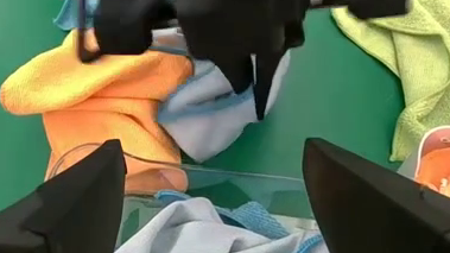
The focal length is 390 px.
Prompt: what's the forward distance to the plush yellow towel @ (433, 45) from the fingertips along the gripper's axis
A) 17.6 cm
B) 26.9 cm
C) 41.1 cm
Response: B)

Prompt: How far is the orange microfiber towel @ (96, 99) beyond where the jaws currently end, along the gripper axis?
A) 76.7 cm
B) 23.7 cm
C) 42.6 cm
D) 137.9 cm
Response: B)

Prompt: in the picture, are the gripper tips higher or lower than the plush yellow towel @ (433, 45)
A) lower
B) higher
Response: A)

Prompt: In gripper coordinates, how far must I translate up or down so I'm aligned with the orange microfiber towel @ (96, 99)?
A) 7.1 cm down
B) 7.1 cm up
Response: A)

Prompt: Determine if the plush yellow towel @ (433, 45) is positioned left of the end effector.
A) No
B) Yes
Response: A)

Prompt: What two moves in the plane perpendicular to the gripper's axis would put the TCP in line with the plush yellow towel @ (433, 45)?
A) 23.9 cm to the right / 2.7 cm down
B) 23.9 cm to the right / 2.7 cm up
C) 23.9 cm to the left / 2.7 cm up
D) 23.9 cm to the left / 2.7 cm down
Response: A)

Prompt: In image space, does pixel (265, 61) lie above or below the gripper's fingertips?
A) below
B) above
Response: B)

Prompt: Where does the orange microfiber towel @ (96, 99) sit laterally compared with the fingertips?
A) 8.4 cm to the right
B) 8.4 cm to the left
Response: B)

